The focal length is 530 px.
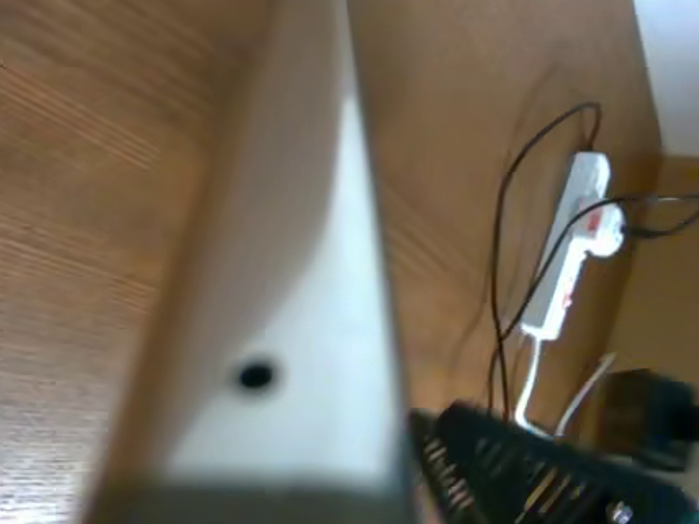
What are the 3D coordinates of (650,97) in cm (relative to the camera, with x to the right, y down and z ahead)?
(43.2, -23.7, 78.4)

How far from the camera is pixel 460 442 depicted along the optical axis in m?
0.199

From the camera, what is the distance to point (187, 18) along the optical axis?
0.692ft

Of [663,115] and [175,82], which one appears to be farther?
[663,115]

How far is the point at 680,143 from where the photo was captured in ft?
2.904

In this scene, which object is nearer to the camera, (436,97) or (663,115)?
(436,97)

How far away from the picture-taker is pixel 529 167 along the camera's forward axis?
0.506m

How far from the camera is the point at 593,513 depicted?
18.5 cm

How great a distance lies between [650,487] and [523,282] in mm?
376

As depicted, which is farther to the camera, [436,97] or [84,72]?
[436,97]

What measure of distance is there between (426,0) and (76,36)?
225 mm

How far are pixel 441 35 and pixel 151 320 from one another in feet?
0.849

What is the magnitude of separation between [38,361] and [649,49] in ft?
2.567

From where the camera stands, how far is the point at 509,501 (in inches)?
7.47

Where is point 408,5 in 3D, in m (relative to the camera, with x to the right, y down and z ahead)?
(0.035, -0.154, 0.319)

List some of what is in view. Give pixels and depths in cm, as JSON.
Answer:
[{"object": "socket", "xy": [563, 266], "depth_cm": 56.6}]

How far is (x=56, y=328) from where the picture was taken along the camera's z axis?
0.641ft

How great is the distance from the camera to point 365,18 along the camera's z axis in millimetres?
291
